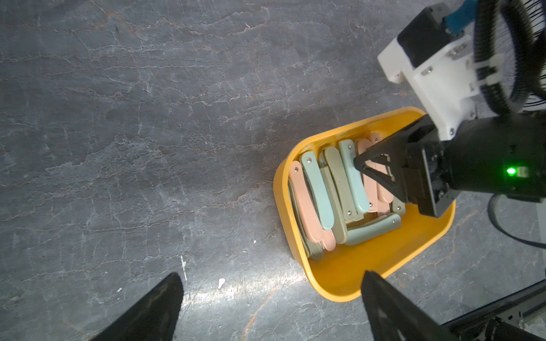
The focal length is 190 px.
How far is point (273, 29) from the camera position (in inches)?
10.50

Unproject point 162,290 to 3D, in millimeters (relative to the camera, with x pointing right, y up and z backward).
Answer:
(-45, -46, -80)

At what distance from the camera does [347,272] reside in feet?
0.740

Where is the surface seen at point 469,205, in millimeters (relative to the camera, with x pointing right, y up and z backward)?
(393, -61, -375)

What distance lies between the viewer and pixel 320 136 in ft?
0.654

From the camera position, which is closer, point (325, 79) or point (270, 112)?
point (270, 112)

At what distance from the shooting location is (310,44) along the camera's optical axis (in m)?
0.285

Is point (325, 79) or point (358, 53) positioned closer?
point (325, 79)

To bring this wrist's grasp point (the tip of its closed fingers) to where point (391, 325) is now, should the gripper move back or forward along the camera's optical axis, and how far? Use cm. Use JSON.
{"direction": "back", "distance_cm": 2.2}

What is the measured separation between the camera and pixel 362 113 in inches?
12.07

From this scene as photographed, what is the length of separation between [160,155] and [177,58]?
10.9cm

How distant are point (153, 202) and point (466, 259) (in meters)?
0.534

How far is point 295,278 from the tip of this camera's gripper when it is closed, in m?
0.175

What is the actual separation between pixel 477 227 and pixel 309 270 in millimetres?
425

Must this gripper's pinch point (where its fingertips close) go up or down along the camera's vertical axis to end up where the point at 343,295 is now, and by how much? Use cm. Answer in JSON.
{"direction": "down", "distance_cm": 6.6}

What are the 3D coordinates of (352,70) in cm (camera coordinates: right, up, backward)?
(13.1, 15.4, -30.7)

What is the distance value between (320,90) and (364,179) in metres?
0.137

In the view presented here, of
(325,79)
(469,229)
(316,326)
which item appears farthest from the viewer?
(469,229)

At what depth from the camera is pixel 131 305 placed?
191mm

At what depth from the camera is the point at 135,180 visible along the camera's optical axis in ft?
0.658

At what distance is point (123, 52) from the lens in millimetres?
206

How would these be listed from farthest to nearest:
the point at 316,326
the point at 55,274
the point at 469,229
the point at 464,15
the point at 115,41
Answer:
1. the point at 469,229
2. the point at 316,326
3. the point at 115,41
4. the point at 55,274
5. the point at 464,15

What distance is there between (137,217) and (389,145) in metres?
0.265

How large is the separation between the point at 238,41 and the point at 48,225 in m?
0.274

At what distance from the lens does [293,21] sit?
278 mm

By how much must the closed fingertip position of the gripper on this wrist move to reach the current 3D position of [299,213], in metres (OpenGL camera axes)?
(0.034, 0.004, -0.137)

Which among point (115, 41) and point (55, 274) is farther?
point (115, 41)
